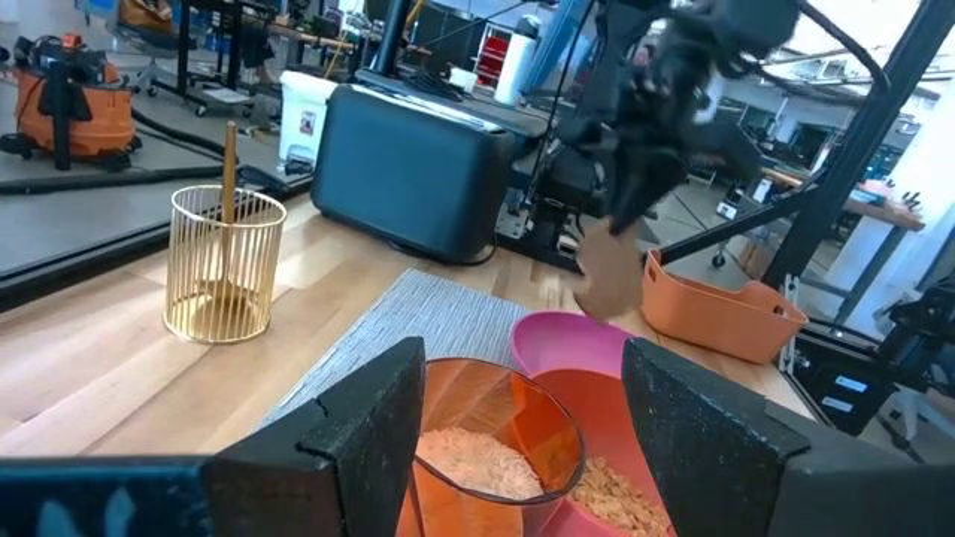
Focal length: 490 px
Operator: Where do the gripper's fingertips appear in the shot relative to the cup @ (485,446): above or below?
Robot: above
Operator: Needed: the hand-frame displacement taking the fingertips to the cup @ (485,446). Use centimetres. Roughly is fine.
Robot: 1 centimetre left, 11 centimetres down, 11 centimetres forward
